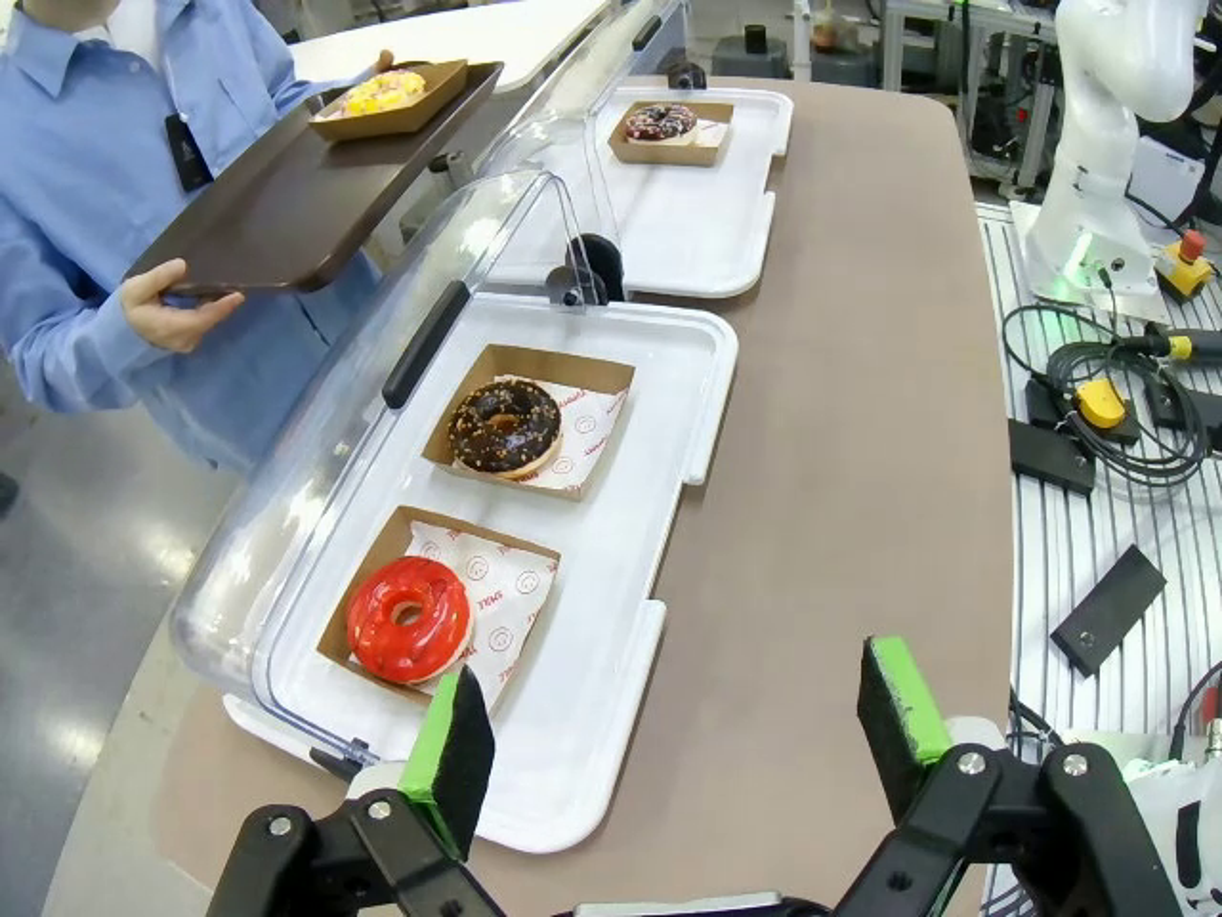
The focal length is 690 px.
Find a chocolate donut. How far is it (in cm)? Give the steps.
Pixel: (506, 425)
Endpoints: (449, 428), (558, 428)
Size in the image = 558 - 449 = 109 px
Physical size ≈ 8.9 cm
Depth = focal length × physical size / size in the image = 690 × 8.9 / 109 = 56.3 cm
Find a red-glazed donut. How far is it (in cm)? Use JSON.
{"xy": [413, 650], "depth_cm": 43.9}
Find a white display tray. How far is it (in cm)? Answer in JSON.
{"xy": [566, 711], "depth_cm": 43.3}
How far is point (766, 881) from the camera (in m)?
0.358
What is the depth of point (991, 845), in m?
0.087
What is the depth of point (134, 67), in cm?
50.4
